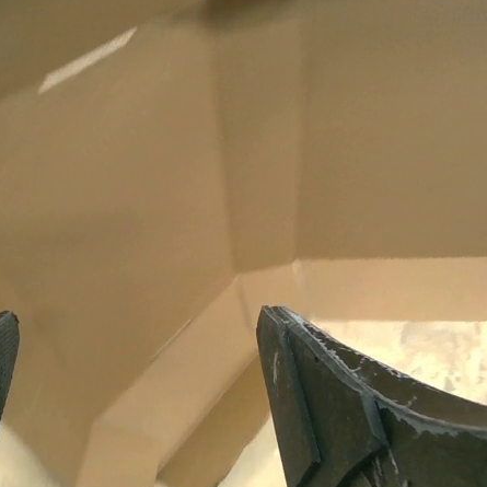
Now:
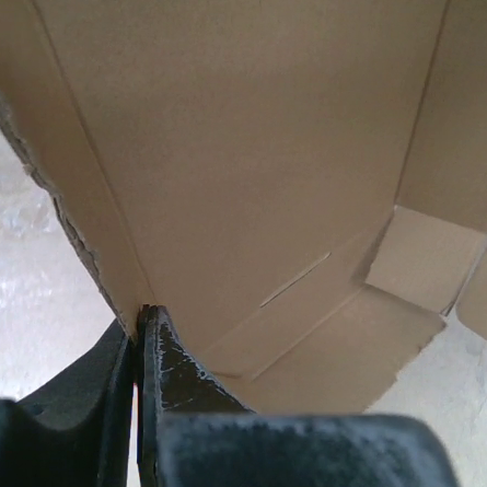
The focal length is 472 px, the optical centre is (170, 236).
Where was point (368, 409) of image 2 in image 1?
[217, 306]
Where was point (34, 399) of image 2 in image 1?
on the gripper
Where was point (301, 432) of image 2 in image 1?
on the gripper
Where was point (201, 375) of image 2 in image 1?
on the gripper
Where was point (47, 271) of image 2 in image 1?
out of view
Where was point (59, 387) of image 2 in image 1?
on the gripper
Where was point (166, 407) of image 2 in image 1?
on the gripper
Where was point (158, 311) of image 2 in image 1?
on the gripper
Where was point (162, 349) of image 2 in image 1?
on the gripper
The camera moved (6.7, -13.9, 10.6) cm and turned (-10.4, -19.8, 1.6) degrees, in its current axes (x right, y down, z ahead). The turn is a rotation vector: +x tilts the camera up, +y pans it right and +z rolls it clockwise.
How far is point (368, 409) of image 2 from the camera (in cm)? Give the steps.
Match in image 1: (217, 306)
Lens distortion: small
Without the rotation = (217, 306) rotated by (10.4, 19.8, -1.6) degrees = (395, 218)
Parallax in y = 218 - 409 = -191 px
Pixels from centre = 218 - 236 = -18 px
Depth = (focal length × move down - pixels from centre × move ahead) / parallax = (472 × (-13.9) - (-18) × 10.6) / (-191) = (-6560.8 - (-190.8)) / (-191) = -6370 / (-191) = 33.4 cm
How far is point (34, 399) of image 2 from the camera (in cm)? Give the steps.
Match in image 1: it moves with the camera, so can't triangulate
Depth ≈ 8.2 cm
